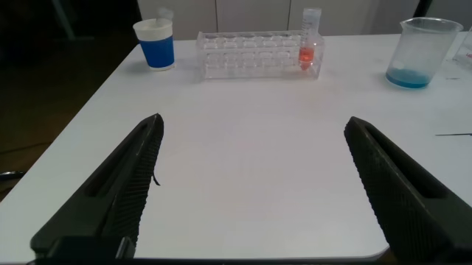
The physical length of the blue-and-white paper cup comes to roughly 10.7 centimetres.
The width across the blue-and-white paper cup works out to 6.3 centimetres.
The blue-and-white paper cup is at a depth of 45.9 centimetres.
